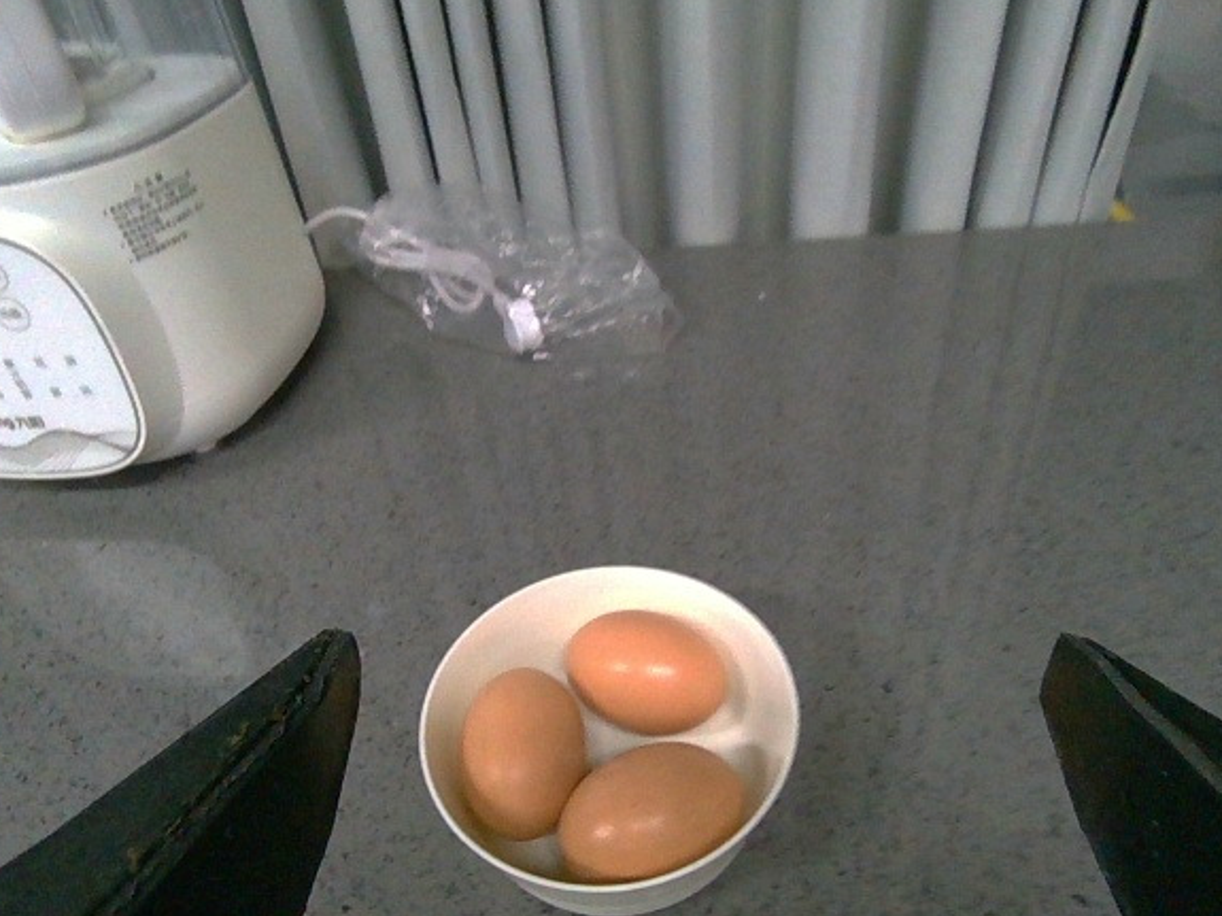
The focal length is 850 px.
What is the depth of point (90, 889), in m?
0.061
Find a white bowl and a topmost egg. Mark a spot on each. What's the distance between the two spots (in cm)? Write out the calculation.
White bowl: at (525, 630), depth ≈ 29.7 cm
Topmost egg: at (645, 670), depth ≈ 27.9 cm
Offset across the image ≈ 4.2 cm
Depth offset = 29.7 − 27.9 = 1.8 cm
Total distance = √(offset across the image² + depth offset²) = √(4.2² + 1.8²) = 4.6 cm
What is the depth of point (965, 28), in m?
0.531
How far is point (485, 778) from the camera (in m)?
0.254
